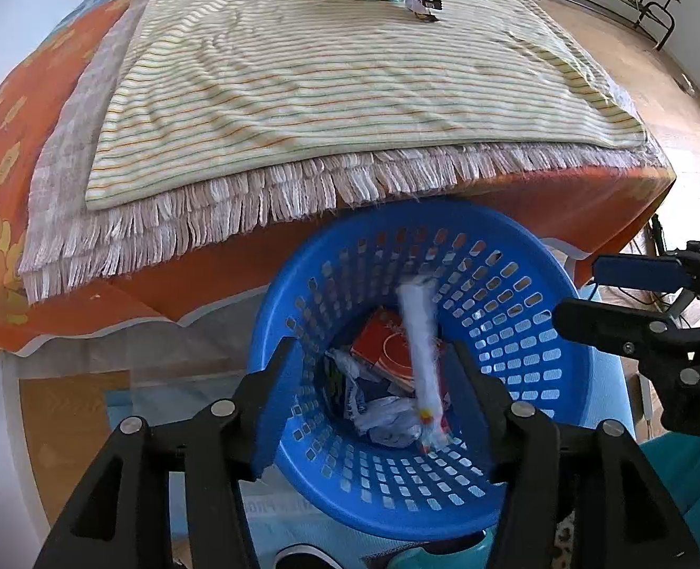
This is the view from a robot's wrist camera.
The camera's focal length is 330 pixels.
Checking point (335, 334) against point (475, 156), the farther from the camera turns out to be point (335, 334).
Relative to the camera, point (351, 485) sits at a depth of 216 mm.
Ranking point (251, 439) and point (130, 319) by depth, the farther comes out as point (130, 319).
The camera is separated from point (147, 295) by 242 mm.
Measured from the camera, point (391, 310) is 433 mm away.
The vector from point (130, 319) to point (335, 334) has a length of 258 mm.
